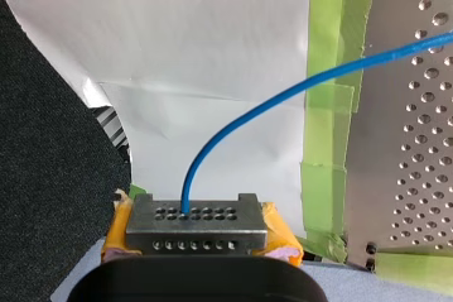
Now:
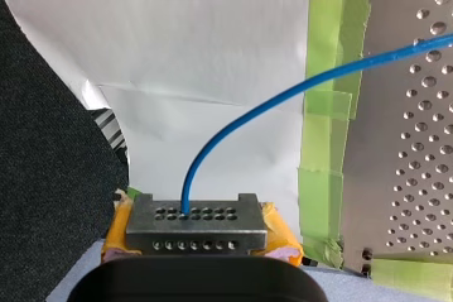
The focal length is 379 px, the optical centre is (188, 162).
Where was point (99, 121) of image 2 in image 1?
[100, 119]
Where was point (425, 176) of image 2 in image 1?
[429, 169]
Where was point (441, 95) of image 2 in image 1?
[443, 86]
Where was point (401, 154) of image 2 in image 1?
[404, 147]
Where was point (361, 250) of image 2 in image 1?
[365, 245]
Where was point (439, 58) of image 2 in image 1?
[441, 50]
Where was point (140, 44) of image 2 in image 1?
[141, 41]
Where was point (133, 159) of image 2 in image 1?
[135, 158]
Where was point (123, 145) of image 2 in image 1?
[125, 143]
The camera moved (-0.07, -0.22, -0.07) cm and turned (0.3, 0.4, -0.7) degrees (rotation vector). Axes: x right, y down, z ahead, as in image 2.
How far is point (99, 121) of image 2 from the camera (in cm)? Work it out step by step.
Same point in image 1: (100, 119)
Lens distortion: small
With the camera's turn undone = (100, 119) rotated by (-0.3, -0.4, 0.7) degrees = (98, 120)
Shift in x = 98 - 99 = -1 px, too small to triangulate
Estimated depth ~ 53.4 cm
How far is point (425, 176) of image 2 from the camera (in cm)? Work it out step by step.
Same point in image 1: (429, 169)
Lens distortion: small
With the camera's turn undone = (429, 169) rotated by (-0.3, -0.4, 0.7) degrees = (425, 174)
Shift in y = 174 - 176 = -2 px, too small to triangulate
Estimated depth ~ 33.2 cm
